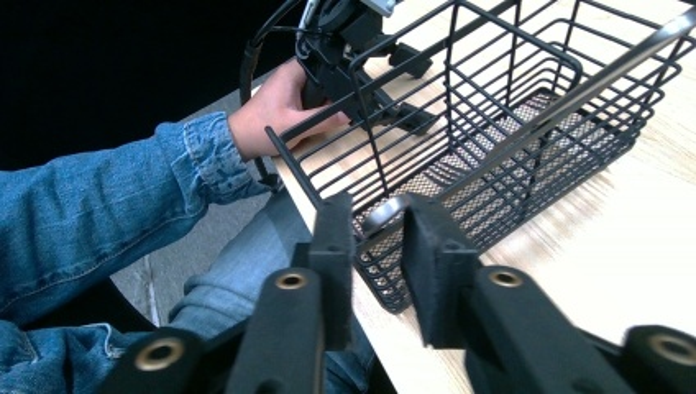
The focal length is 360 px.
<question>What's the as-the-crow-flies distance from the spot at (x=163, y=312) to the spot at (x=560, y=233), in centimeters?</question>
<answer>114.1 cm</answer>
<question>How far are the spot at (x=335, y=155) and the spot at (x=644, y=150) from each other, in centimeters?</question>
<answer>24.6 cm</answer>
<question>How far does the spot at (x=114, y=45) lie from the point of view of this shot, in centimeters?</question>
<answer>105.4 cm</answer>
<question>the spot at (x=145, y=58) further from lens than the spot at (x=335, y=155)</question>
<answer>yes</answer>
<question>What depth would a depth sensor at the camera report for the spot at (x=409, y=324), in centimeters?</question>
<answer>24.3 cm</answer>
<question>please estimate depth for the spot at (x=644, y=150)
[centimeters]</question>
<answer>26.1 cm</answer>
